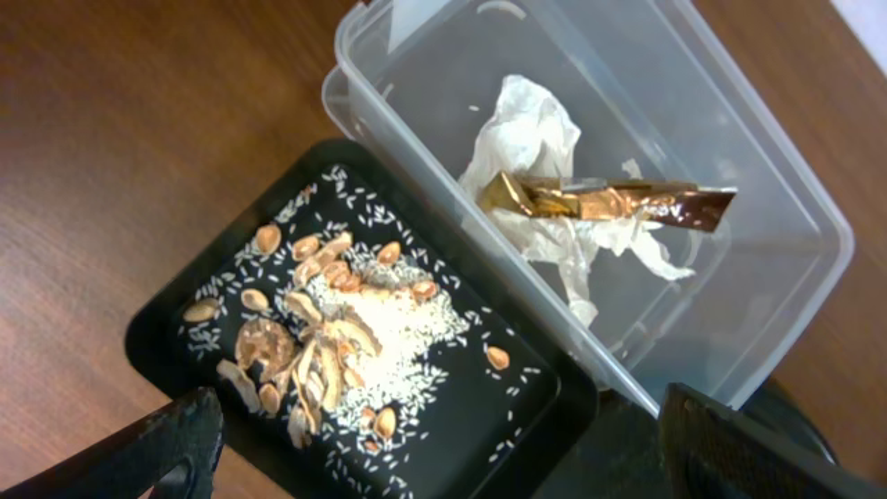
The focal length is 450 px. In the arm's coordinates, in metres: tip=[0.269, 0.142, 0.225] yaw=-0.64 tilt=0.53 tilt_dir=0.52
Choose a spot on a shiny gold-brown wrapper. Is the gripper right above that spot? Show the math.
Shiny gold-brown wrapper: pixel (672, 203)
Going straight down, the gripper lands at: (369, 305)
Error right in the picture ≈ 0.193 m
Error up in the picture ≈ 0.072 m
Picture right, in the arm's axes = (cos(yaw), sin(yaw)) = (cos(-0.64), sin(-0.64)) = (0.802, -0.597)
Picture up, in the arm's axes = (-sin(yaw), cos(yaw)) = (0.597, 0.802)
Move = error right × picture right + error up × picture up = 0.193 × (0.802, -0.597) + 0.072 × (0.597, 0.802) = (0.198, -0.057) m
Goal = tip + move = (0.269, 0.142) + (0.198, -0.057) = (0.467, 0.085) m
Distance to move = √(0.198² + (-0.057)²) = 0.206 m
Lined up (within 0.02 m)? 0.206 ≥ 0.02, so no
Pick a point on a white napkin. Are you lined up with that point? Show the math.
White napkin: pixel (528, 137)
Going straight down, the gripper lands at: (369, 305)
Error right in the picture ≈ 0.113 m
Error up in the picture ≈ 0.123 m
Picture right, in the arm's axes = (cos(yaw), sin(yaw)) = (cos(-0.64), sin(-0.64)) = (0.802, -0.597)
Picture up, in the arm's axes = (-sin(yaw), cos(yaw)) = (0.597, 0.802)
Move = error right × picture right + error up × picture up = 0.113 × (0.802, -0.597) + 0.123 × (0.597, 0.802) = (0.164, 0.031) m
Goal = tip + move = (0.269, 0.142) + (0.164, 0.031) = (0.433, 0.173) m
Distance to move = √(0.164² + 0.031²) = 0.167 m
Lined up (within 0.02 m)? 0.167 ≥ 0.02, so no
